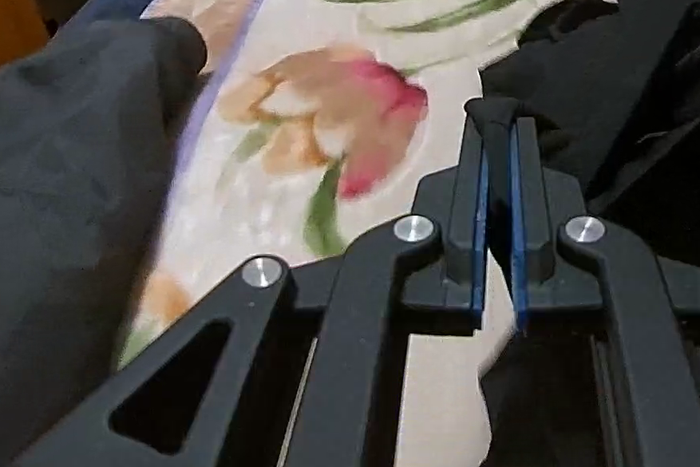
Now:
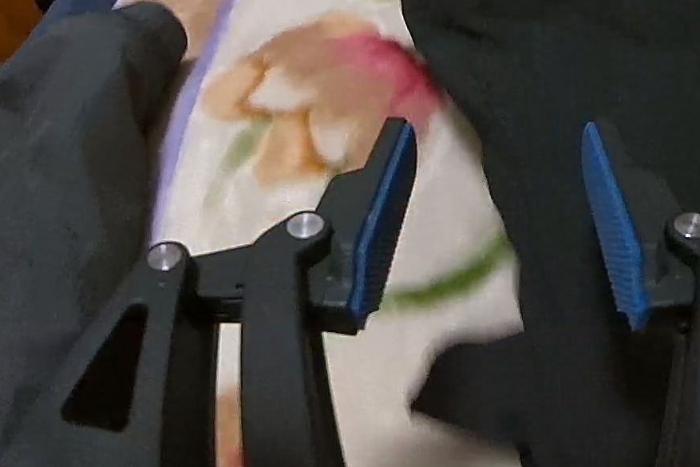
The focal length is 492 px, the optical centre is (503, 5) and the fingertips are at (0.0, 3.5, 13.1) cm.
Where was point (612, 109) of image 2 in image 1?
[576, 129]
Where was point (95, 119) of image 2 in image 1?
[131, 100]
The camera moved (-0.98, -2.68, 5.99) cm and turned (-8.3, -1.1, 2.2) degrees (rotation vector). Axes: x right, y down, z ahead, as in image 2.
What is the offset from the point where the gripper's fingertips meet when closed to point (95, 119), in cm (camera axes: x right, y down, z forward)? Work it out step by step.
In image 1: (131, 100)
Lens distortion: large, but it has little effect on this depth
Corrected for the turn = (131, 100) rotated by (8.3, 1.1, -2.2) degrees = (155, 40)
Shift in y = 40 − 119 = -79 px
Pixels from centre = 40 − 5 = 35 px
Depth = (focal length × move down − pixels from centre × move ahead) / shift = (492 × (-2.68) − 35 × 5.99) / (-79) = (-1318.56 − 209.65) / (-79) = -1528.21 / (-79) = 19.3 cm
Right of the camera ≈ -22.3 cm
Down from the camera ≈ 6.2 cm
From the fingertips = (right, down, depth) − fingertips = (-22.3, 6.2, 19.3) − (0.0, 3.5, 13.1) = (-22.3, 2.7, 6.2) cm
Between the fingers? no
